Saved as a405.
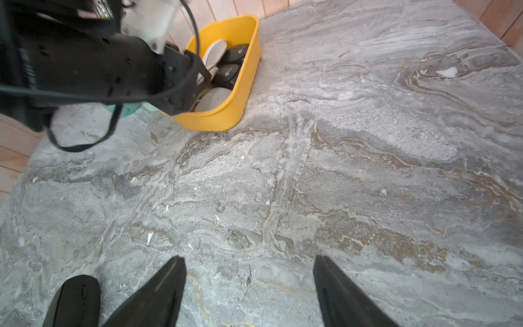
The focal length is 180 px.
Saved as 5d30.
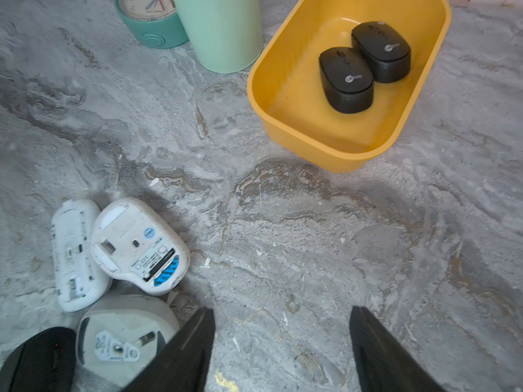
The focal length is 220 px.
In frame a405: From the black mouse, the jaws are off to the right as seen in the photo.
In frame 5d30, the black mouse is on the right.
